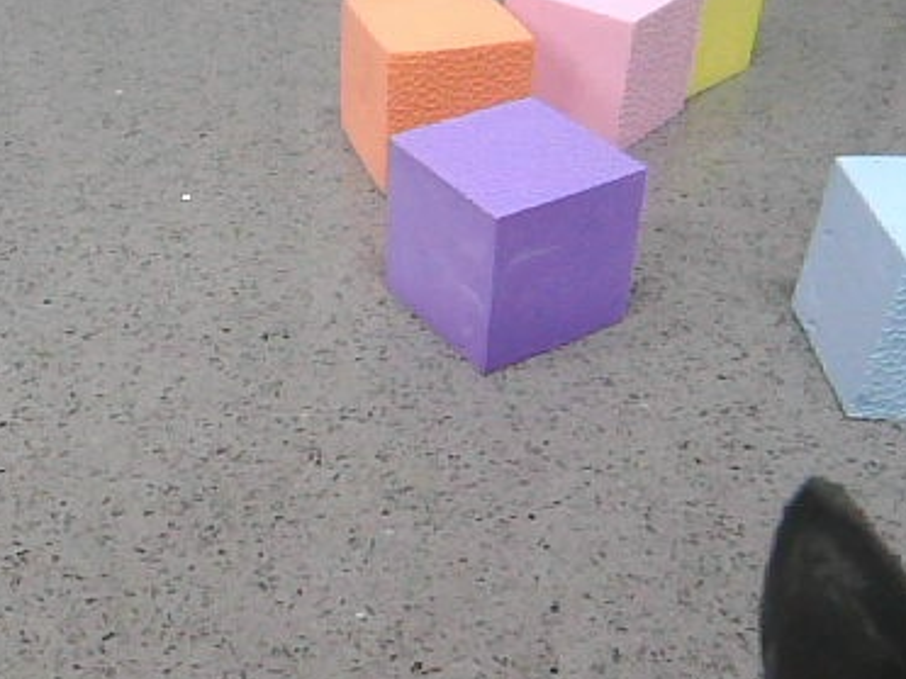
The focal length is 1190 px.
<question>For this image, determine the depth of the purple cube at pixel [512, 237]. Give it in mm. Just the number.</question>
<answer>356</answer>
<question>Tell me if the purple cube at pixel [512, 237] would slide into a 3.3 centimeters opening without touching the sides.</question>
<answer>No</answer>
